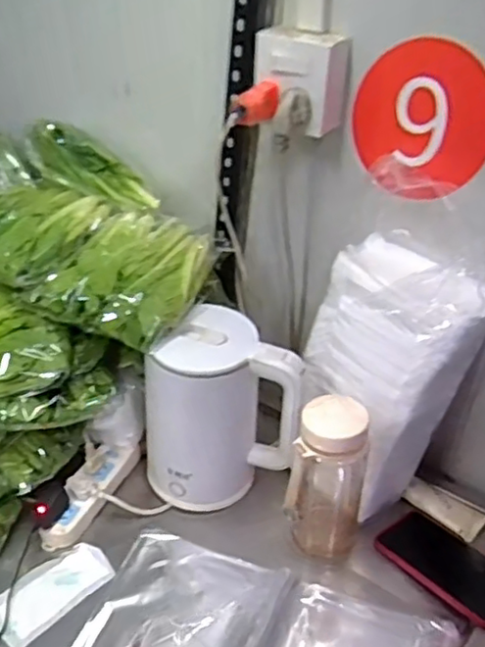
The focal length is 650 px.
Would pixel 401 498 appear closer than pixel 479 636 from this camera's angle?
No

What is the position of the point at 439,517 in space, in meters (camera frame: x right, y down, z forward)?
(0.239, 0.238, 0.797)

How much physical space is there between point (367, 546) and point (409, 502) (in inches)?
3.08

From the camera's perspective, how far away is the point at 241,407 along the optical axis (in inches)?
29.84

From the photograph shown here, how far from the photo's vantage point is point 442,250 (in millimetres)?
710

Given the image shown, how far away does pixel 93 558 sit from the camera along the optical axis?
75.2 centimetres

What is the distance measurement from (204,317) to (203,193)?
18.6cm

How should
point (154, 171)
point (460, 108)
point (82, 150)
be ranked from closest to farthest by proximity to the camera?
1. point (460, 108)
2. point (82, 150)
3. point (154, 171)

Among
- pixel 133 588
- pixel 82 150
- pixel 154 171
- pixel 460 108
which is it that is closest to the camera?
pixel 460 108

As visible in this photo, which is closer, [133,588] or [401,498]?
[133,588]

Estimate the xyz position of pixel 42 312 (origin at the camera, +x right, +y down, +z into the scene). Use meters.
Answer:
(-0.232, -0.011, 0.752)

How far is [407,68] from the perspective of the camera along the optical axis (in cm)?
66.1

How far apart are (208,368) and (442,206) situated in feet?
0.904

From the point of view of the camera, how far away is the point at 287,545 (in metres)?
0.798

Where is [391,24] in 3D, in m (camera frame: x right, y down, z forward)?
(0.141, -0.284, 0.722)

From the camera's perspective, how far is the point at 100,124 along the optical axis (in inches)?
37.20

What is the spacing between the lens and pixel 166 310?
0.721 m

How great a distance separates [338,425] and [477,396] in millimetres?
216

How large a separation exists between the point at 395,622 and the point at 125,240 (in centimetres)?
53.5

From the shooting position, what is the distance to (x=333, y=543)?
0.768 meters

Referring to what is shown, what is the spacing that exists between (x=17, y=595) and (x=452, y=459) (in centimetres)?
56.4

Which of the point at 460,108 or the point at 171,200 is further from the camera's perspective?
the point at 171,200

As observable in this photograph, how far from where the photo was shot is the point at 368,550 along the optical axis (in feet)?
2.582
